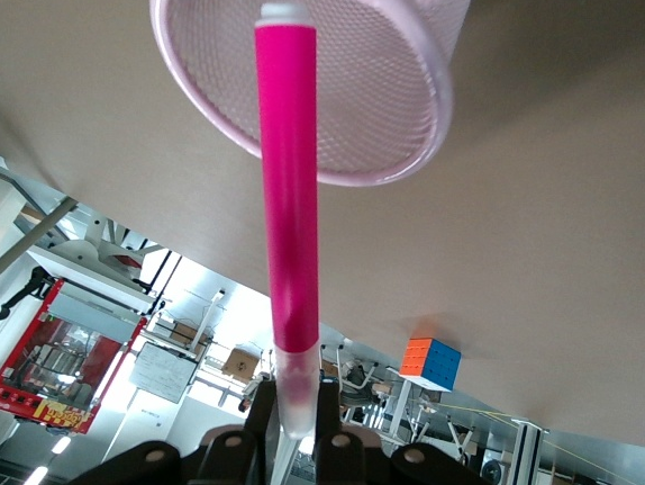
Input: Find a pink marker and give the pixel.
Output: [287, 192]
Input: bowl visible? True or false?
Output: false
